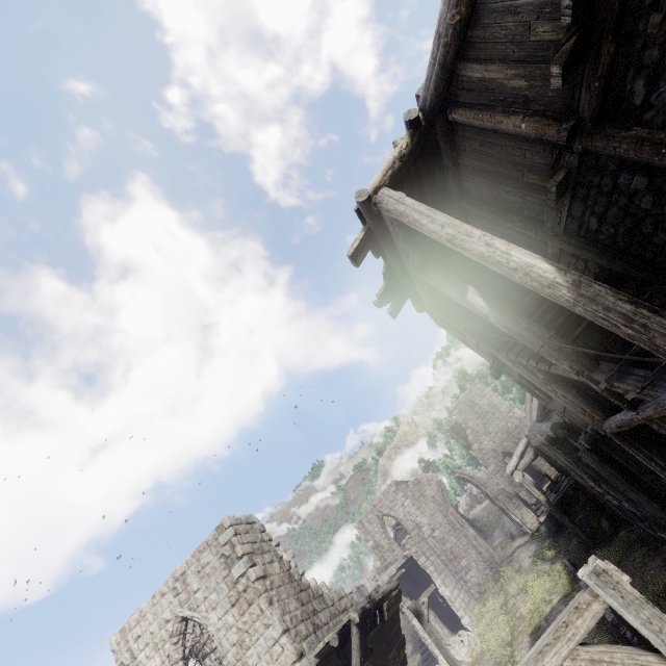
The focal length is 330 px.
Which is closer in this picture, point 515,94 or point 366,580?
point 515,94

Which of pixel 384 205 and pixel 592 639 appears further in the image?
pixel 592 639

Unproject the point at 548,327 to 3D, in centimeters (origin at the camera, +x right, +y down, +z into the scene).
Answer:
(539, -14, 830)

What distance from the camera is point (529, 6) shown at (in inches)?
159

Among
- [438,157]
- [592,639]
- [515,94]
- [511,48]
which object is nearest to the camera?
[511,48]

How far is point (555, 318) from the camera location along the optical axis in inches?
327

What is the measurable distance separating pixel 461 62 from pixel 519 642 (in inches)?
918

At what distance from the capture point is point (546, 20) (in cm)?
403

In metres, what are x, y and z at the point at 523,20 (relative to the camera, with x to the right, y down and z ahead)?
(2.41, -3.95, 4.21)

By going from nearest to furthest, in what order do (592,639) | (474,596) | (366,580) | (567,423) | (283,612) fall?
1. (567,423)
2. (283,612)
3. (592,639)
4. (474,596)
5. (366,580)

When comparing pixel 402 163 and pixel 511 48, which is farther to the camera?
pixel 402 163

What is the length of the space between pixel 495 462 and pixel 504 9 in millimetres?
32783

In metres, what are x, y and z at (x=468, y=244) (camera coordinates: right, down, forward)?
(2.08, -1.36, 5.09)

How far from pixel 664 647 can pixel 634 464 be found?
7.11 m

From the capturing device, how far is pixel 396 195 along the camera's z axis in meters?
6.14

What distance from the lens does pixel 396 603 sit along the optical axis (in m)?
13.3

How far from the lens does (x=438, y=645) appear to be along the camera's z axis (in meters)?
13.9

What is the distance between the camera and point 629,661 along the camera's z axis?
311 cm

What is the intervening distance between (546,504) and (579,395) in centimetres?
1512

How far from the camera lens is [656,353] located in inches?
145

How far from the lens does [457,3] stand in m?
4.46

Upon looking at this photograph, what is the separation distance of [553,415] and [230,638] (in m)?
12.9

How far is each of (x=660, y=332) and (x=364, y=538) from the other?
34.9m
